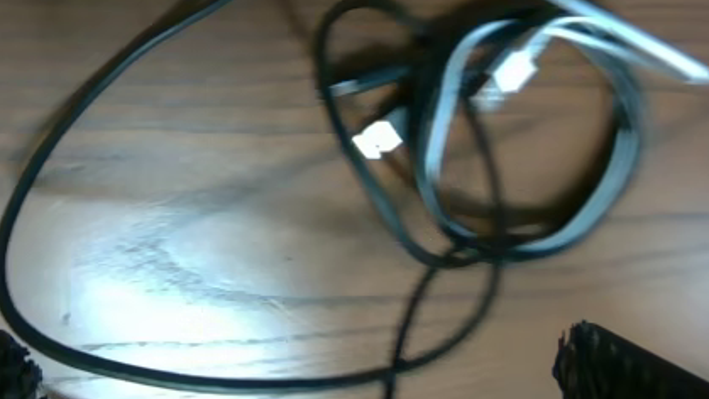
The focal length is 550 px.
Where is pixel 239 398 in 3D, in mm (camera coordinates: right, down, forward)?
(-51, 87, 241)

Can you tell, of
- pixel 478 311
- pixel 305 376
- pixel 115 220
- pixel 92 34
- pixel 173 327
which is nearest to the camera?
pixel 92 34

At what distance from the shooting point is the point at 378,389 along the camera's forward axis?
0.266m

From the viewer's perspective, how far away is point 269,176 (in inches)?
8.56

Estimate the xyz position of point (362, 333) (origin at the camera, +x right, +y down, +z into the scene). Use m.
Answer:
(0.003, 0.061, 0.255)

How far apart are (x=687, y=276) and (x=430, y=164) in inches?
7.08

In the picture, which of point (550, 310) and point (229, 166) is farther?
point (550, 310)

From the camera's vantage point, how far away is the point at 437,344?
272 mm

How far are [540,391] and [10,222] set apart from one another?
0.267m

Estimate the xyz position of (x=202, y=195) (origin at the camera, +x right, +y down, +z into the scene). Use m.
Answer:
(-0.060, -0.002, 0.210)

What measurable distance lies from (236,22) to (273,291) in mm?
111

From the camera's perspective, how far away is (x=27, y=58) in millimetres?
173

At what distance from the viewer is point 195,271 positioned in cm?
21.7

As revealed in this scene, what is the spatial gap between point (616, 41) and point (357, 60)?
127 mm

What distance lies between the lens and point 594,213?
28.2cm

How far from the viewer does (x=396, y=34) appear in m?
0.221

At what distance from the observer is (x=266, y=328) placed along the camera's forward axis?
0.775 ft

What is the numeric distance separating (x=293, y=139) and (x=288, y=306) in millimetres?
73

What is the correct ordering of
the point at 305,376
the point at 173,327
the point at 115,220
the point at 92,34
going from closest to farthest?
the point at 92,34
the point at 115,220
the point at 173,327
the point at 305,376

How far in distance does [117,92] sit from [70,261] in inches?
2.62

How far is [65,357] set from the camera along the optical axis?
0.207 meters

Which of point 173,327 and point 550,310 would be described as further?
point 550,310

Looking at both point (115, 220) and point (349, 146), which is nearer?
point (115, 220)
